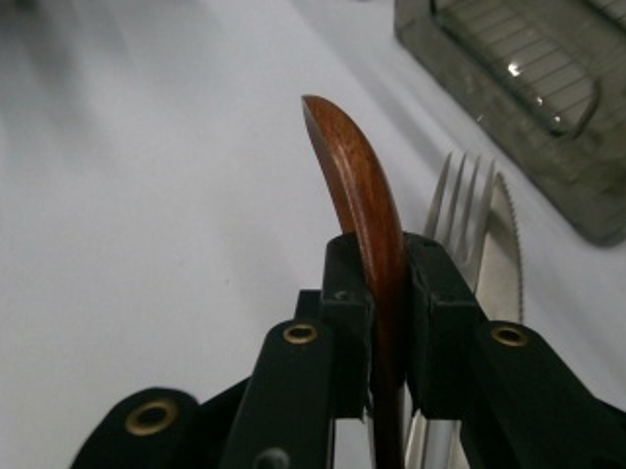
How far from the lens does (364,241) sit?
0.277ft

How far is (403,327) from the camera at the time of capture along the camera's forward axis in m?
0.08

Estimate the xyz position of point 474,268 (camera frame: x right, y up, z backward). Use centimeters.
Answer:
(6.1, -1.3, -15.7)

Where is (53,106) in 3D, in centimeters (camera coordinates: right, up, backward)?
(-13.8, 6.9, -23.5)

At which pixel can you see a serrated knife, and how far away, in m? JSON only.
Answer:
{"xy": [509, 264], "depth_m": 0.156}

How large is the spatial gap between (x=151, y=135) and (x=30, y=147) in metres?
0.07

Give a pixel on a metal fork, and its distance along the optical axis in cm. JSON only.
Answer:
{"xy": [462, 210], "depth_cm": 17.0}

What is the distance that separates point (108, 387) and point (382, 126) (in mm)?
157

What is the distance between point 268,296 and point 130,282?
0.198 feet

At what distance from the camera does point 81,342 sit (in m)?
0.17

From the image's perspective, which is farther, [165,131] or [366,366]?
[165,131]

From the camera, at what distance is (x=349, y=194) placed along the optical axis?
0.09m

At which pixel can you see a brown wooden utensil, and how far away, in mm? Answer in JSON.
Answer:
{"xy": [355, 167], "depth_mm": 88}

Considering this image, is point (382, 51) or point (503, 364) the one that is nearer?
point (503, 364)

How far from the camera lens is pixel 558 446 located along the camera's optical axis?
45 mm

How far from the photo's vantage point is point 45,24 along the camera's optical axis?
26.7 cm

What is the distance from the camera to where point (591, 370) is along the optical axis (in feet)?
0.45

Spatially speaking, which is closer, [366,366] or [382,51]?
[366,366]

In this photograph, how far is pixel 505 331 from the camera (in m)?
0.07

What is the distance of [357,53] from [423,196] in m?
0.09
